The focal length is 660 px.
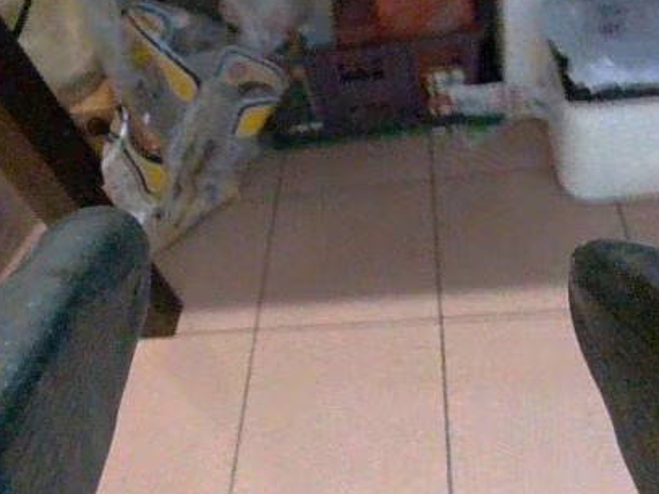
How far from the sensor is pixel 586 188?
100.9cm

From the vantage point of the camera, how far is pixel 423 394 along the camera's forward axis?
2.964 feet

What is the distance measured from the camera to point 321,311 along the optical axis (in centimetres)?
101.9

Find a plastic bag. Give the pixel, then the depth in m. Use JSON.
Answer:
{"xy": [187, 120], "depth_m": 1.023}

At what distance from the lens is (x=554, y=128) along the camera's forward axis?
3.254 ft

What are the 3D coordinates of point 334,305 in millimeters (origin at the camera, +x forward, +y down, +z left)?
(1019, 89, -7)

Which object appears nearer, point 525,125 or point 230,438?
point 230,438

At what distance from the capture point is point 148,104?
1083 millimetres

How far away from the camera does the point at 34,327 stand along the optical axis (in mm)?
67

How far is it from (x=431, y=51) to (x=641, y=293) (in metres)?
1.088

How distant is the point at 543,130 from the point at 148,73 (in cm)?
68.5

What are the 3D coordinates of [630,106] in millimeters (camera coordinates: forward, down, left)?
(858, -186, -397)

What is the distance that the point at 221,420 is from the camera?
0.946 m

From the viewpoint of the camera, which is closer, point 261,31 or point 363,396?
point 363,396

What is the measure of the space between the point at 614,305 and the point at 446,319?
89.0 centimetres

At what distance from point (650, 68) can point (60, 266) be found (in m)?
0.892

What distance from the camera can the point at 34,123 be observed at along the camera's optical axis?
2.385 feet
